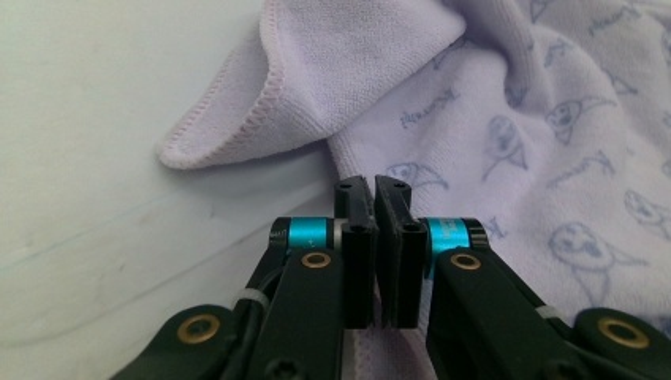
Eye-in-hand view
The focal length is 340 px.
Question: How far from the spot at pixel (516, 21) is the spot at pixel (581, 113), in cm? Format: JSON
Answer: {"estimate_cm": 5.0}

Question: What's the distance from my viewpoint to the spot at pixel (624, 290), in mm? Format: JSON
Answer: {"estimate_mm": 100}

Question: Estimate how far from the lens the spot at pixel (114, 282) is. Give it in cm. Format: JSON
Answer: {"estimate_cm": 9.4}

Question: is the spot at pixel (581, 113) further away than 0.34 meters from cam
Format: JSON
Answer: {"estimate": false}

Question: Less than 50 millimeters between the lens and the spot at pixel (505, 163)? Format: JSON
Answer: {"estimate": false}

